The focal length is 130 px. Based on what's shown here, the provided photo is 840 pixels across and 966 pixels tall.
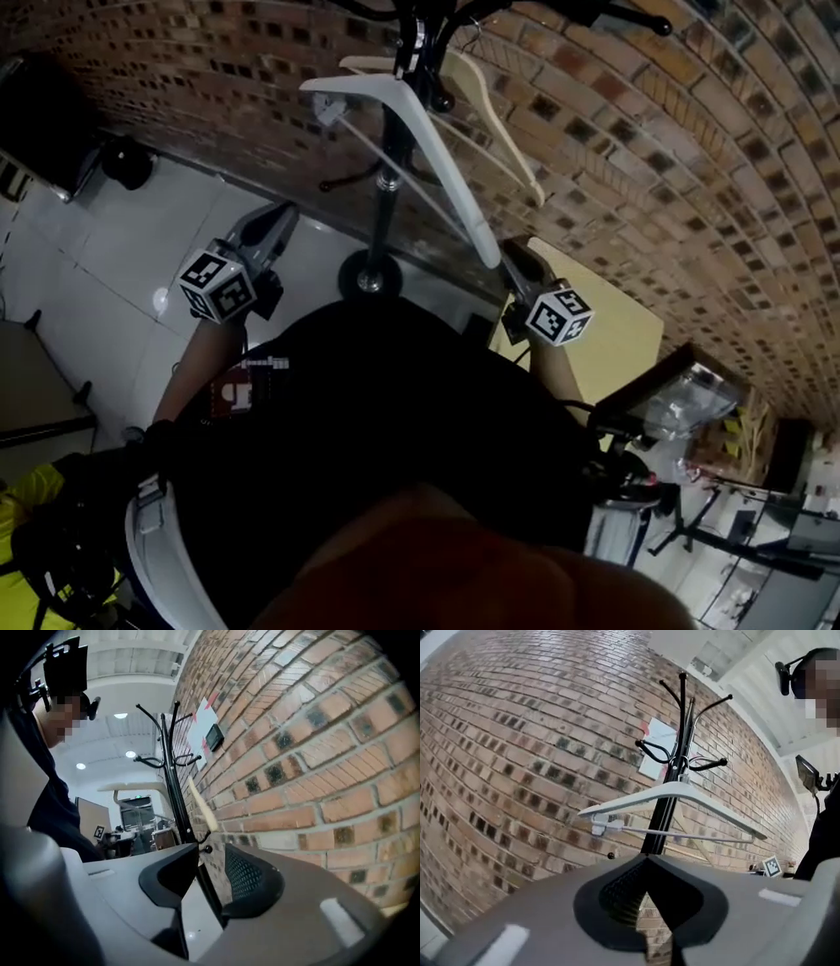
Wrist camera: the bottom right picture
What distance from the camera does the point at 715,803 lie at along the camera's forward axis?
24.8 cm

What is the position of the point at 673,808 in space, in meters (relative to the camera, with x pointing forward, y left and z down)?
(0.322, -0.114, 0.028)

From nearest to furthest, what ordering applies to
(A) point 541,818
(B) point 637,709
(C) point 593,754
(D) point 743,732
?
(A) point 541,818 < (C) point 593,754 < (B) point 637,709 < (D) point 743,732

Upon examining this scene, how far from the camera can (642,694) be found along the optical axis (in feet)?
1.884

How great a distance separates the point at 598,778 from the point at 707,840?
59.1 centimetres

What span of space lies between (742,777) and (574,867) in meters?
1.120

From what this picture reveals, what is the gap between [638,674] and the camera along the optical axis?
23.38 inches

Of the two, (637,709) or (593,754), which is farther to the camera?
(637,709)

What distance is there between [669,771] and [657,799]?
8.7 cm

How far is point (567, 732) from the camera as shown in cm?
46.2

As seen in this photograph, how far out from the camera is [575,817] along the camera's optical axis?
436 mm

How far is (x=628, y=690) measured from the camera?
0.557 m

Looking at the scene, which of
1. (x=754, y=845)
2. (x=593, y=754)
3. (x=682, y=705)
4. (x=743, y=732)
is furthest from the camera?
(x=743, y=732)

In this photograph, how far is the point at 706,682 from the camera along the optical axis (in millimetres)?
785

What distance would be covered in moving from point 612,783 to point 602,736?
20.3 cm

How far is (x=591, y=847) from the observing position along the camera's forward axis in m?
0.436

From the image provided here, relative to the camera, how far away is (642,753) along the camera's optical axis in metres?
0.526

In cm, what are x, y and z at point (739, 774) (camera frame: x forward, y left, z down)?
(70.0, -77.6, -16.3)

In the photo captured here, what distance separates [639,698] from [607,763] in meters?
0.429

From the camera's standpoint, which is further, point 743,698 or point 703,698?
point 743,698

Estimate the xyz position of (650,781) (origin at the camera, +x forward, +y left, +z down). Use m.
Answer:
(0.520, -0.082, -0.067)

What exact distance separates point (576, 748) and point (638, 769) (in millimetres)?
262

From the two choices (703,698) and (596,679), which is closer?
(596,679)
